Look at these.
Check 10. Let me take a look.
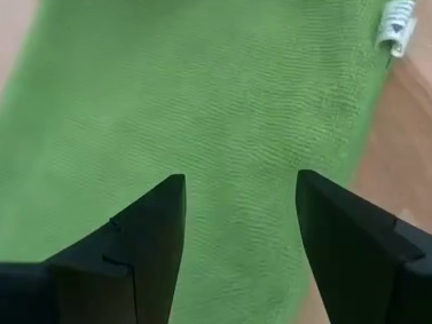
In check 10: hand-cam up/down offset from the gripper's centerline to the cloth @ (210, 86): Up 1 cm.
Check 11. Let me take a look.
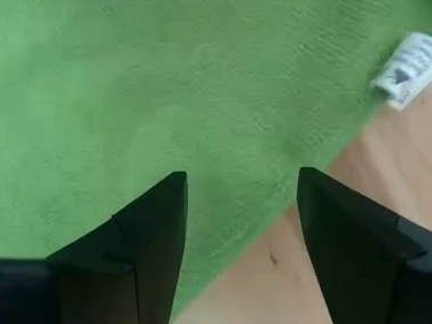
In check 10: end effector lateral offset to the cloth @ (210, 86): Left 1 cm.
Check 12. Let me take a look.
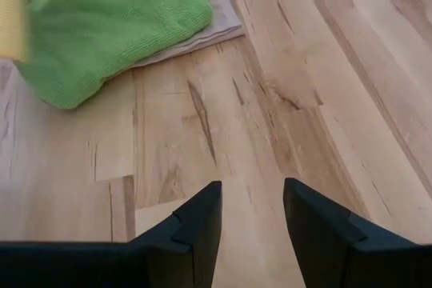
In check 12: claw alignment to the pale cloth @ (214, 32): Left 3 cm, up 8 cm.
